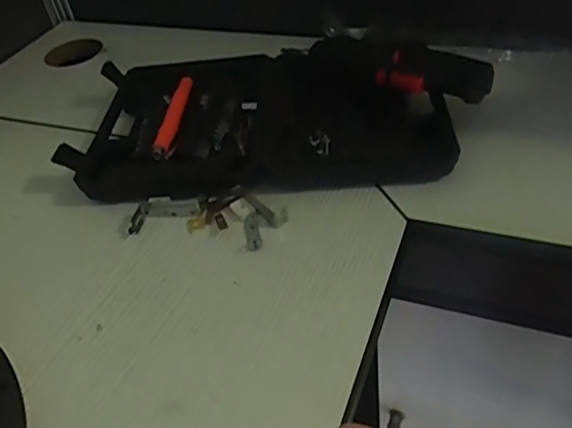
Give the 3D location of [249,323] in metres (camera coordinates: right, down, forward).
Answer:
(-0.026, 0.078, 0.388)

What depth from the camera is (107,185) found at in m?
0.500

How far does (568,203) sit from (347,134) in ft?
0.838

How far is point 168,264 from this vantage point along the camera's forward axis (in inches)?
17.27

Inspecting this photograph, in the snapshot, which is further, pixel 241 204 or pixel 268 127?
pixel 268 127

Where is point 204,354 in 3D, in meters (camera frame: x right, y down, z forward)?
(-0.056, 0.096, 0.374)

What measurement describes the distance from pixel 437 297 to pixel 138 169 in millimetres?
317

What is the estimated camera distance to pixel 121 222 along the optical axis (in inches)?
18.81

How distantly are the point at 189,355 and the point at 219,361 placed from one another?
0.072 feet

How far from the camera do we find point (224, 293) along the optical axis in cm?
41.1

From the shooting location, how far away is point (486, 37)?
0.619 meters

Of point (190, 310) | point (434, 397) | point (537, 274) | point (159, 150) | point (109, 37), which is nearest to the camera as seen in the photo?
point (190, 310)

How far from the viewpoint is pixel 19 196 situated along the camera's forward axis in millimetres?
531

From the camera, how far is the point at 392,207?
17.94 inches

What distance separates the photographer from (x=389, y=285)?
1.304 ft

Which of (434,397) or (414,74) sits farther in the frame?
(434,397)

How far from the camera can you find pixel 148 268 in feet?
1.442

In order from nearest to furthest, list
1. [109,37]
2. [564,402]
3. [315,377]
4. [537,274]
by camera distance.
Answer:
[315,377] → [537,274] → [564,402] → [109,37]

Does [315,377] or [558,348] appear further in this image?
[558,348]

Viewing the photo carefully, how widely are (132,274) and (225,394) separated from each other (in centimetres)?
13.8

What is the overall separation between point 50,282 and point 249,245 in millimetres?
161

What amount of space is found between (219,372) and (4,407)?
127 millimetres

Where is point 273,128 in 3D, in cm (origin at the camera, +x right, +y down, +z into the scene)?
(-1.2, -8.3, 52.9)
